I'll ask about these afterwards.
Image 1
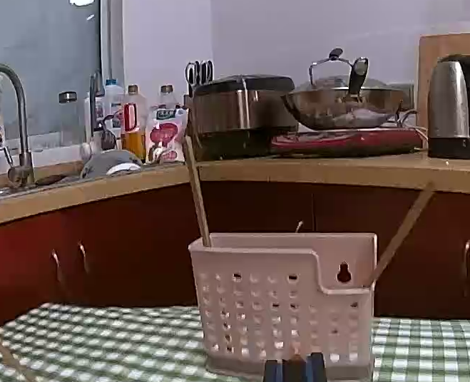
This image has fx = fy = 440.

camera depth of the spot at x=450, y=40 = 111 centimetres
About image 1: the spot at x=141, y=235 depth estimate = 101 centimetres
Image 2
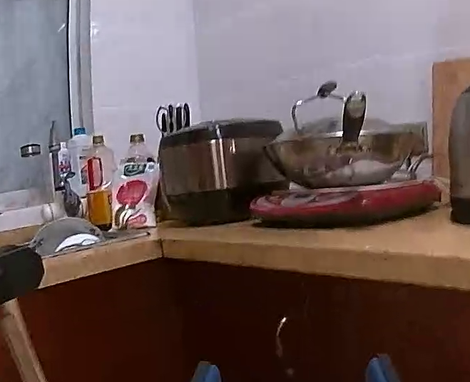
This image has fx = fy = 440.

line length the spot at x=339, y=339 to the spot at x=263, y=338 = 16 centimetres
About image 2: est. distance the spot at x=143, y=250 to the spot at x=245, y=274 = 25 centimetres
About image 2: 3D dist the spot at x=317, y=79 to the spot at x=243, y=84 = 31 centimetres
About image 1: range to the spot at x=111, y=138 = 141 centimetres
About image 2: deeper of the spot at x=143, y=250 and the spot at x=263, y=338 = the spot at x=143, y=250
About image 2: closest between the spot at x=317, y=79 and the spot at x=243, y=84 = the spot at x=317, y=79
